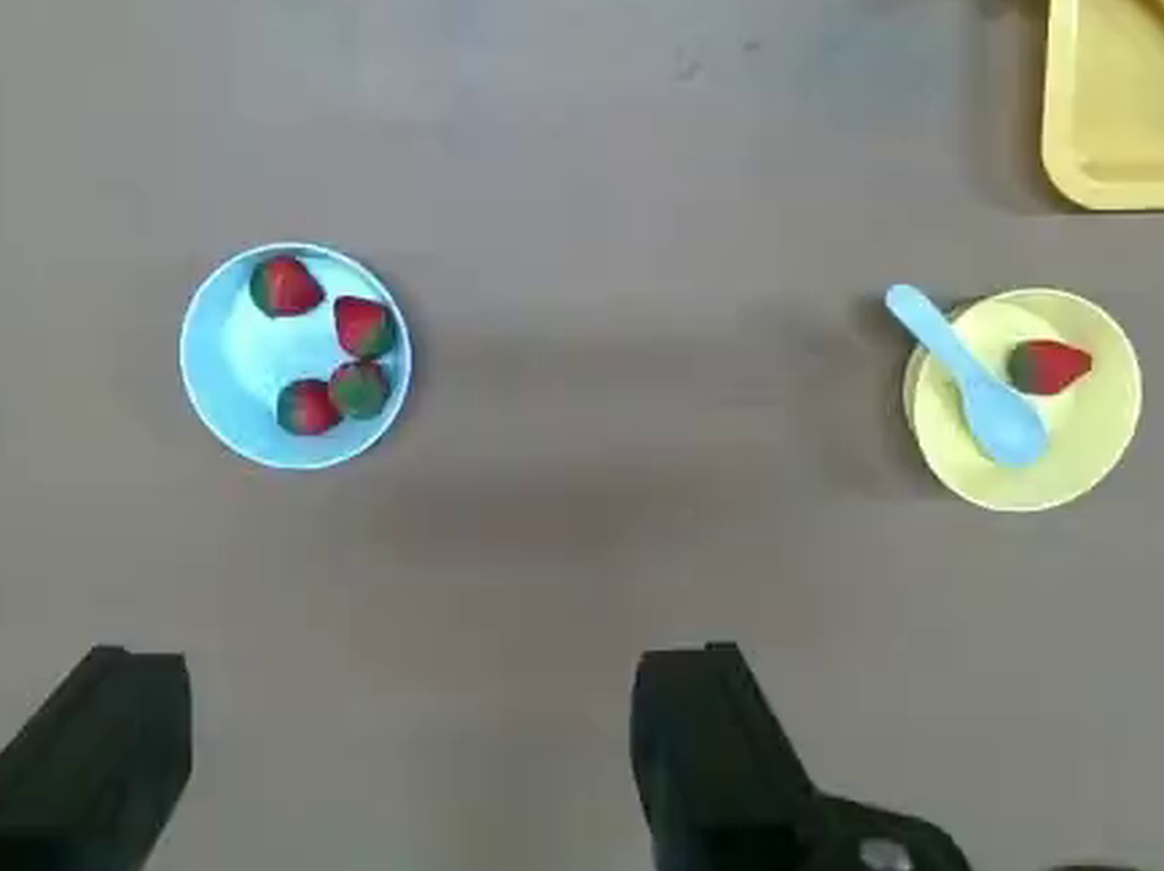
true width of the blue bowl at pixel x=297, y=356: 12 centimeters
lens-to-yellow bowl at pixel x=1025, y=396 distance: 57 centimeters
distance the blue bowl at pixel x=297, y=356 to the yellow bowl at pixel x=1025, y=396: 40 centimeters
